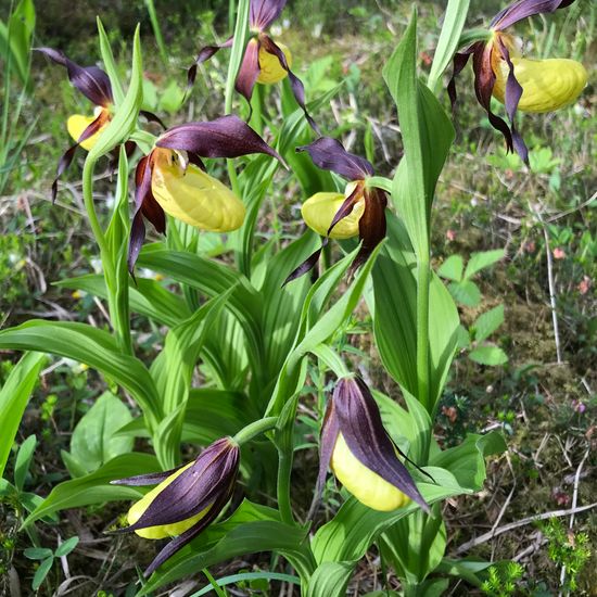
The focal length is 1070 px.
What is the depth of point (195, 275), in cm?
63.3
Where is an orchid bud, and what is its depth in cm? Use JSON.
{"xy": [183, 498], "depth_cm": 47.8}
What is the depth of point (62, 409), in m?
0.783
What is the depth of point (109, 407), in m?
0.743
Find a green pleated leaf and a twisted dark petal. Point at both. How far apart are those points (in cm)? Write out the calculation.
Green pleated leaf: at (416, 139), depth ≈ 51.1 cm
Twisted dark petal: at (370, 436), depth ≈ 46.6 cm
Offset in the image plane ≈ 13.8 cm
Depth offset = 51.1 − 46.6 = 4.5 cm
Distance = √(offset in the image plane² + depth offset²) = √(13.8² + 4.5²) = 14.5 cm
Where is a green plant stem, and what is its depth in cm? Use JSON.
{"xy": [104, 258], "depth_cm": 59.7}
